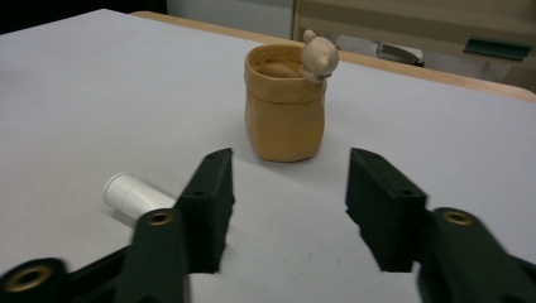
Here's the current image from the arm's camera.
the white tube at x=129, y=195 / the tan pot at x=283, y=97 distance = 12.7 centimeters
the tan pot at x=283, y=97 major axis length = 10.5 centimeters
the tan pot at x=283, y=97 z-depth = 20.2 centimeters
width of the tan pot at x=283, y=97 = 6.0 centimeters
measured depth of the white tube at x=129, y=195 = 18.5 centimeters
